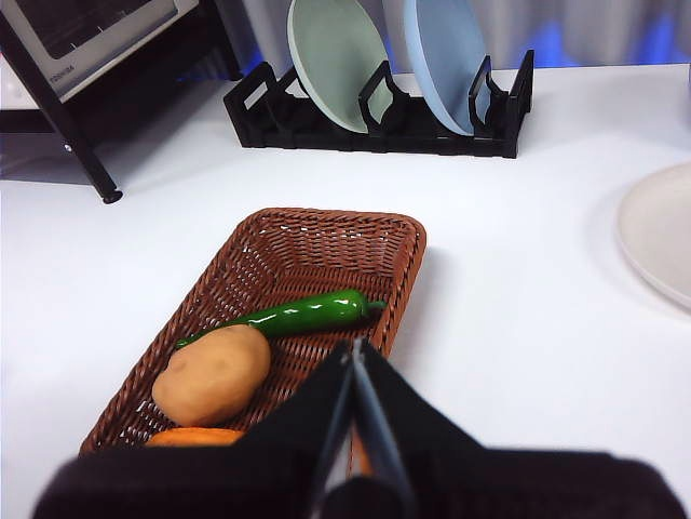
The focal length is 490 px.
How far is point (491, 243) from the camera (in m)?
0.494
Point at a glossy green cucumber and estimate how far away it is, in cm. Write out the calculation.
Location: (289, 316)
Endpoints: (278, 305), (282, 337)
Apparent size = √((282 - 278)² + (337 - 305)²) = 32 px
Real size ≈ 2.9 cm
Depth = focal length × real size / apparent size = 490 × 2.9 / 32 = 44.4 cm
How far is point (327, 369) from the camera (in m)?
0.108
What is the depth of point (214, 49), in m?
0.861
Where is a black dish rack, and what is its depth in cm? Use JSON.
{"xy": [405, 117], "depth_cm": 67.5}
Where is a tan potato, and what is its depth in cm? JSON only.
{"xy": [213, 374], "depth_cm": 35.7}
